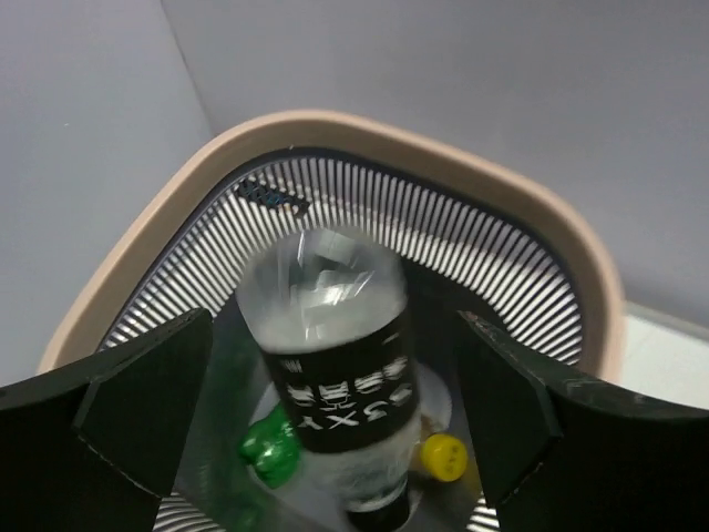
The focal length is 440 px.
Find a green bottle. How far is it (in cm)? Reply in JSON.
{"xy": [269, 448], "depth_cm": 44.1}
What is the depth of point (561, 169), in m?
0.423
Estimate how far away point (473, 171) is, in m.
0.239
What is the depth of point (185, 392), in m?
0.128
